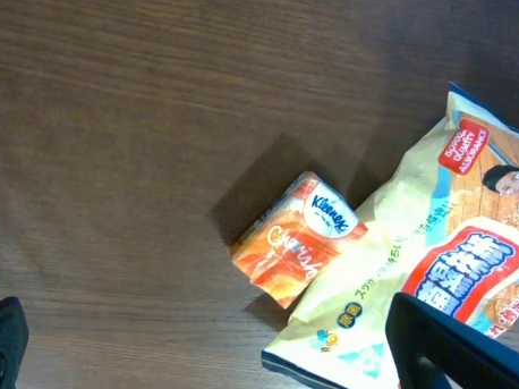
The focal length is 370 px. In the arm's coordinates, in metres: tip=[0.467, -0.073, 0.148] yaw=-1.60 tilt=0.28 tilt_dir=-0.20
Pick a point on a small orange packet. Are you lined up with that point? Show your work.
Small orange packet: at (282, 251)
Where the gripper would land: (196, 194)
Error right in the image ≈ 0.053 m
Error up in the image ≈ -0.029 m
Image right, in the arm's axes = (cos(yaw), sin(yaw)) = (cos(-1.60), sin(-1.60)) = (-0.029, -1.000)
Image up, in the arm's axes = (-sin(yaw), cos(yaw)) = (1.000, -0.029)
Move = error right × image right + error up × image up = 0.053 × (-0.029, -1.000) + (-0.029) × (1.000, -0.029) = (-0.031, -0.052) m
Target = tip + move = (0.467, -0.073) + (-0.031, -0.052) = (0.436, -0.125) m
Distance to move = √((-0.031)² + (-0.052)²) = 0.061 m
Lined up (within 0.02 m)? 0.061 ≥ 0.02, so no
